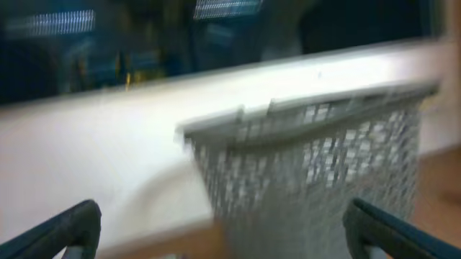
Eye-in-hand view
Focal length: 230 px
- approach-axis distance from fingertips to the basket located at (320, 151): 17.1 cm
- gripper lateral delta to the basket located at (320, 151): right 10.8 cm
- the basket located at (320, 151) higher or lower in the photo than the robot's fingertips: higher
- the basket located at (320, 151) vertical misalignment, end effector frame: down 7.4 cm
